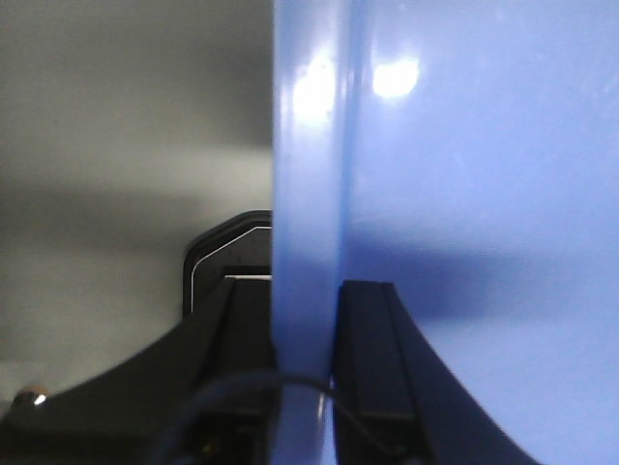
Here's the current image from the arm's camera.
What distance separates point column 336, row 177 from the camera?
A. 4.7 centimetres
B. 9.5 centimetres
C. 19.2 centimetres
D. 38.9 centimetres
B
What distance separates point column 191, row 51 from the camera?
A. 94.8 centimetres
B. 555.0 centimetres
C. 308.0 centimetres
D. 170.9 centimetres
A
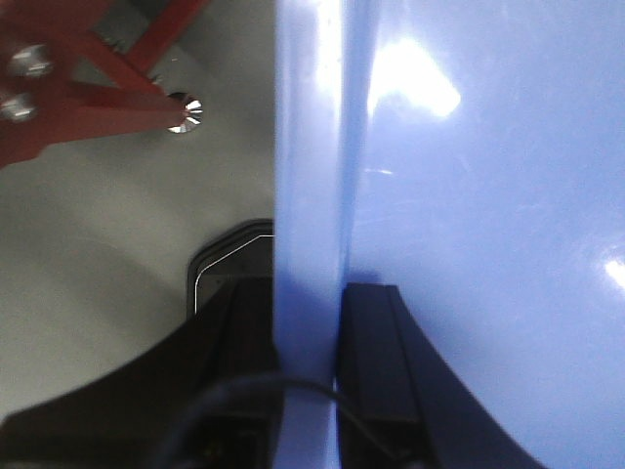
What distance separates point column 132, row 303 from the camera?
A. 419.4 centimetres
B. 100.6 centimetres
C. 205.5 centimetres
B
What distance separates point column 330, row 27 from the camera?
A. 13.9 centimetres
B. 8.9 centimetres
B
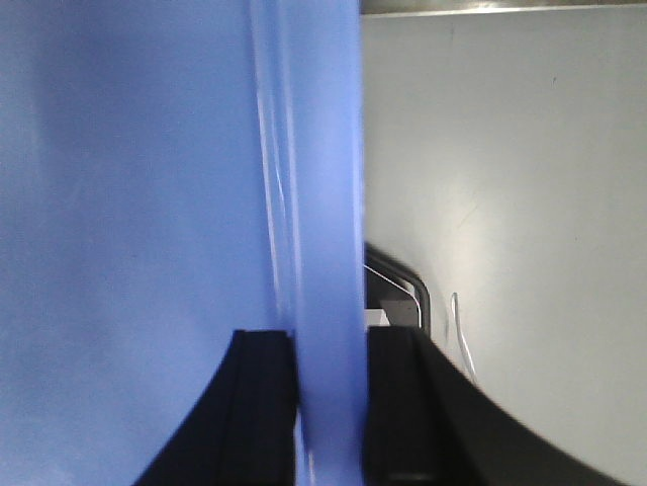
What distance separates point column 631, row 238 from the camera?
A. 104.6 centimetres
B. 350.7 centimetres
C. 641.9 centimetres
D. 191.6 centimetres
A
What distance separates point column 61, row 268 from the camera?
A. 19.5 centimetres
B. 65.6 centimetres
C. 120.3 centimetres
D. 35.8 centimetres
A
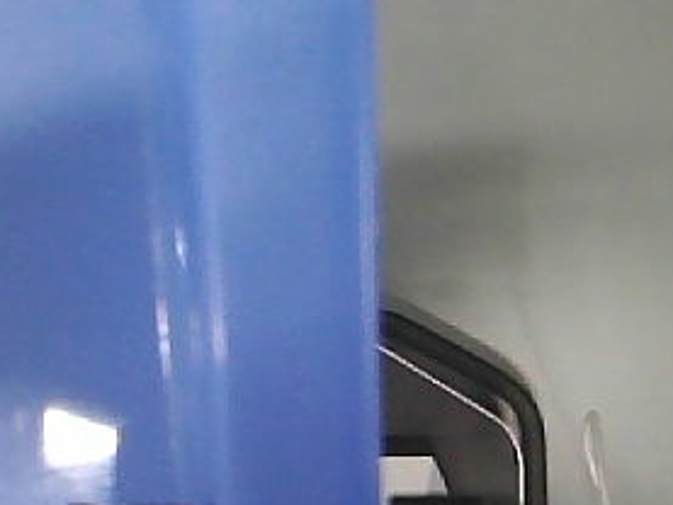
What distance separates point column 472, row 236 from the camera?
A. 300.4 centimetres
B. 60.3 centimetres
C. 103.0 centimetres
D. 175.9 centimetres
C
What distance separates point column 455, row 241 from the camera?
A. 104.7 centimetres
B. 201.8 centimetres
A
